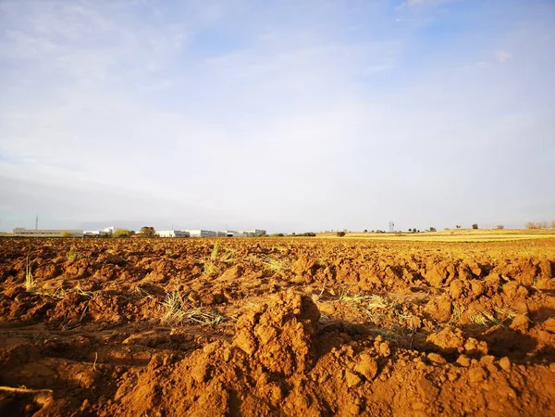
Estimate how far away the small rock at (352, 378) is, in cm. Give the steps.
Opposite edges: (350, 370), (350, 388)
Real span: about 15.0 cm
Span in the image = 388 - 370 = 18 px
Focal length: about 330 px
Distance from the camera = focal length * real span / span in the image = 330 * 15.0 / 18 = 275.0 cm
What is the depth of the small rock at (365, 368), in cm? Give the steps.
Opposite edges: (358, 359), (377, 373)
Real span: about 21.1 cm
Span in the image = sqrt((377 - 358)^2 + (373 - 359)^2) = 24 px
Distance from the camera = focal length * real span / span in the image = 330 * 21.1 / 24 = 290.1 cm
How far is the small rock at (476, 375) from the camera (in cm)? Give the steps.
Opposite edges: (467, 374), (487, 374)
Real span: about 15.6 cm
Span in the image = 487 - 467 = 20 px
Distance from the camera = focal length * real span / span in the image = 330 * 15.6 / 20 = 257.4 cm
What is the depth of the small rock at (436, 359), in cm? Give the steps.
Opposite edges: (426, 357), (446, 361)
Real span: about 18.4 cm
Span in the image = sqrt((446 - 426)^2 + (361 - 357)^2) = 20 px
Distance from the camera = focal length * real span / span in the image = 330 * 18.4 / 20 = 303.6 cm
